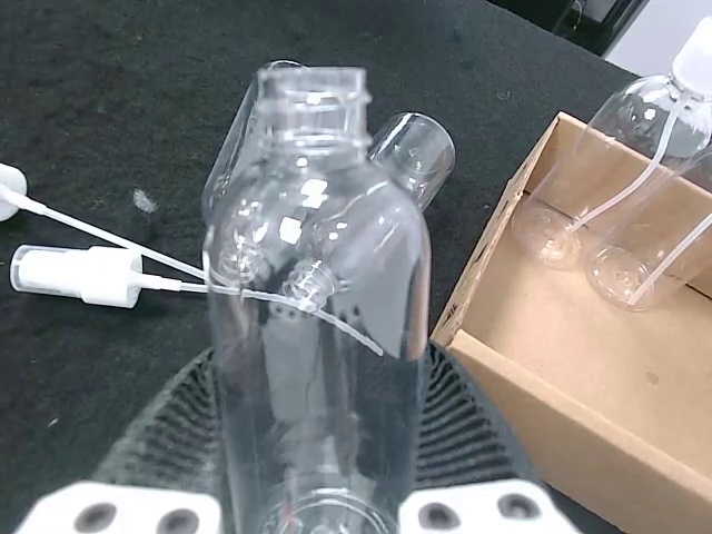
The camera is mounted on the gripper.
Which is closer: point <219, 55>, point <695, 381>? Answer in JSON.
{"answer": "point <695, 381>"}
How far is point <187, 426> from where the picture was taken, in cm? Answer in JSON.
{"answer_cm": 10}
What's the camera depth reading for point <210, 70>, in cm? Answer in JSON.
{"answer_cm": 30}
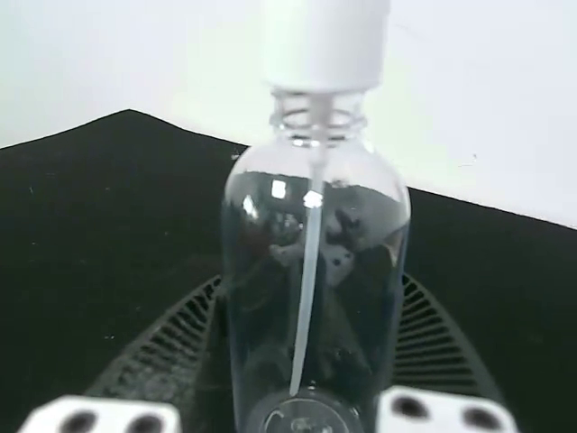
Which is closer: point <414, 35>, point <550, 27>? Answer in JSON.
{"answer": "point <550, 27>"}
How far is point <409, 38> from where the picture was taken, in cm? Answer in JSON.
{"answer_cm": 27}
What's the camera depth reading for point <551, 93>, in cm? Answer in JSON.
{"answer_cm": 24}
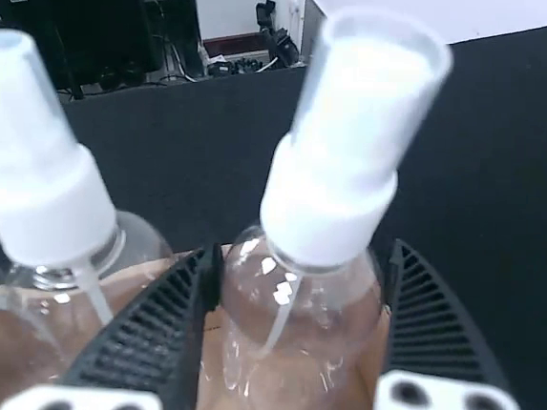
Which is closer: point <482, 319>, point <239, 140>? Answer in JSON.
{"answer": "point <482, 319>"}
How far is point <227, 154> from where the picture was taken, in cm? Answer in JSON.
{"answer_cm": 25}
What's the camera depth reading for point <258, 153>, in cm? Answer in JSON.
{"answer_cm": 25}
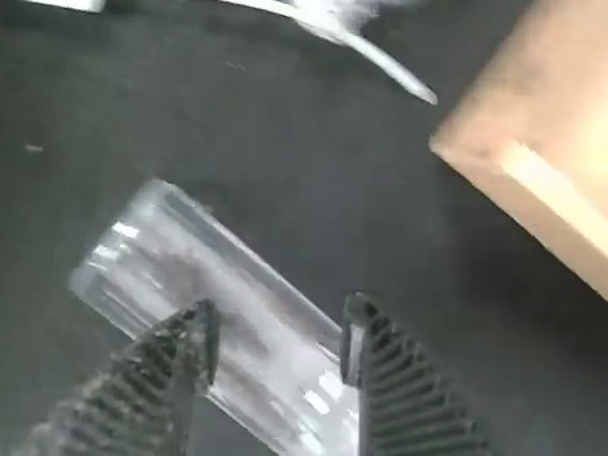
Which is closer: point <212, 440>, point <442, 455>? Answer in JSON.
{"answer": "point <442, 455>"}
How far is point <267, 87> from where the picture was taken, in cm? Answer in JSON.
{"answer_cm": 18}
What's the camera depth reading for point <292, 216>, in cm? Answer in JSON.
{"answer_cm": 19}
